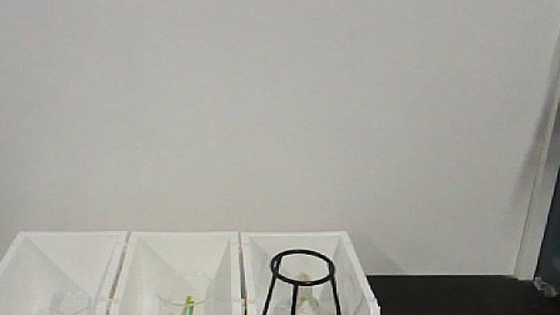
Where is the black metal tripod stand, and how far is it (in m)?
(276, 261), 0.886 m
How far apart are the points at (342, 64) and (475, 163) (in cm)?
25.7
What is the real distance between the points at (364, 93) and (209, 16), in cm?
24.0
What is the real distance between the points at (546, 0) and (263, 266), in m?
0.525
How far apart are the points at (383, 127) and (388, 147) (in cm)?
3.2
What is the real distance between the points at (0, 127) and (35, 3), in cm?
18.4
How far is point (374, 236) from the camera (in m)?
0.960
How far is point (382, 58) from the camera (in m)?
0.850
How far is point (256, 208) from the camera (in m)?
0.939
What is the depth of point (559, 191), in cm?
90.3
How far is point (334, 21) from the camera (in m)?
0.831
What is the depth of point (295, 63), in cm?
85.1
